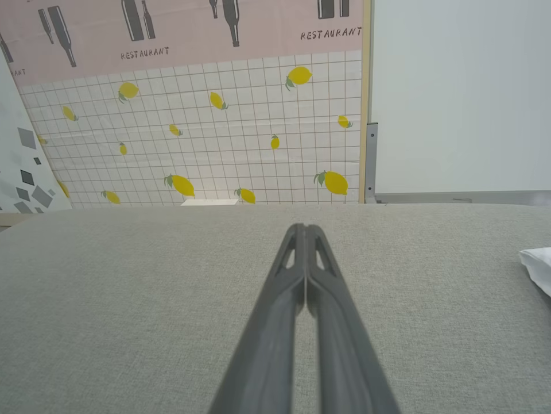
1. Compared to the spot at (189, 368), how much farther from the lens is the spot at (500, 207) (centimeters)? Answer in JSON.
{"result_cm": 19.2}
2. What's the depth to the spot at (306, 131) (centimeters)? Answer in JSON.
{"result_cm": 92.4}
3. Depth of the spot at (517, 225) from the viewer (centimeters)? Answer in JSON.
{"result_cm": 38.0}
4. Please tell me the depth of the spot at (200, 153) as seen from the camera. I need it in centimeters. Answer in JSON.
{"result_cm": 104.2}
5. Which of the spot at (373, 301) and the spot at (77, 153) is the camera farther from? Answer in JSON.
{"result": "spot at (77, 153)"}
